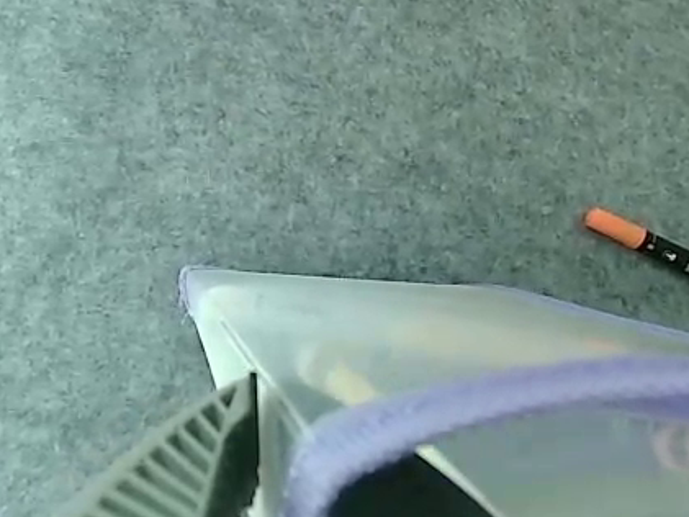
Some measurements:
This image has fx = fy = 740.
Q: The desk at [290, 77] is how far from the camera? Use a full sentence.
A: The desk at [290, 77] sits 320 millimeters from the camera.
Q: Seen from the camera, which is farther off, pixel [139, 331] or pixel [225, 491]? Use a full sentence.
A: Of pixel [139, 331] and pixel [225, 491], the more distant from the viewpoint is pixel [139, 331].
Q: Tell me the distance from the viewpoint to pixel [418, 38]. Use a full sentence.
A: The camera sees pixel [418, 38] at a depth of 339 millimeters.
